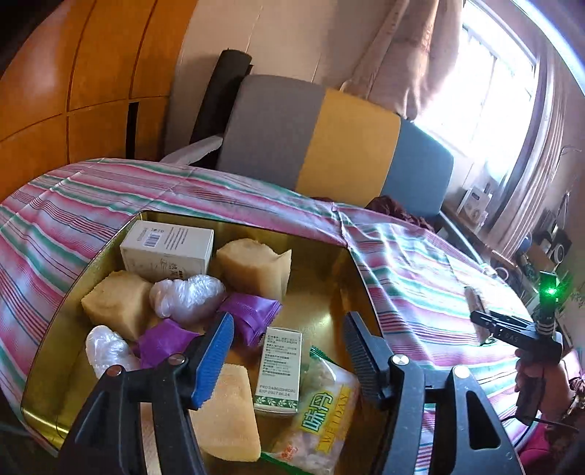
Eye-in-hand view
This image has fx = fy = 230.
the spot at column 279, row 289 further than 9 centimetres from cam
Yes

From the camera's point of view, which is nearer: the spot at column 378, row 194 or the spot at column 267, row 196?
The spot at column 267, row 196

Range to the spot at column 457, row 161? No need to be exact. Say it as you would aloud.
One hundred eight centimetres

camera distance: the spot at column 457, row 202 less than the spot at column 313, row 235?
No

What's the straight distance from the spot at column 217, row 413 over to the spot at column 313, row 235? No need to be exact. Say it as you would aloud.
Thirty-one centimetres

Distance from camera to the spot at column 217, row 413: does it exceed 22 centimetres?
No

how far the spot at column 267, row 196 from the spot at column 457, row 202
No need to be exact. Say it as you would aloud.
One hundred forty-eight centimetres

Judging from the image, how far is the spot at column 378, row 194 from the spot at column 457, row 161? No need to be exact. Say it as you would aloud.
Eighty-one centimetres

